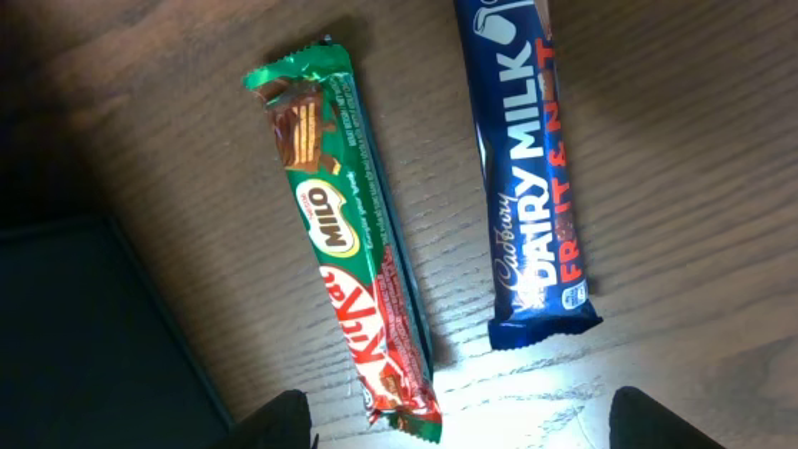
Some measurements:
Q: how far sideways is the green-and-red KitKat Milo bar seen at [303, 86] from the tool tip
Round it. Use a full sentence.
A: The off-center distance of the green-and-red KitKat Milo bar from the gripper centerline is 0.05 metres to the left.
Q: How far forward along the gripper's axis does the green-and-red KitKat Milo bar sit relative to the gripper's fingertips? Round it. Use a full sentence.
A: Along the tool axis, the green-and-red KitKat Milo bar sits beyond the tool tip by 0.08 metres.
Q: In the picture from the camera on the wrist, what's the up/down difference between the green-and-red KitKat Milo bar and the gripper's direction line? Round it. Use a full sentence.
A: Measured in the wrist cam image, the green-and-red KitKat Milo bar's vertical distance from the end effector's aim line is 0.06 metres up.
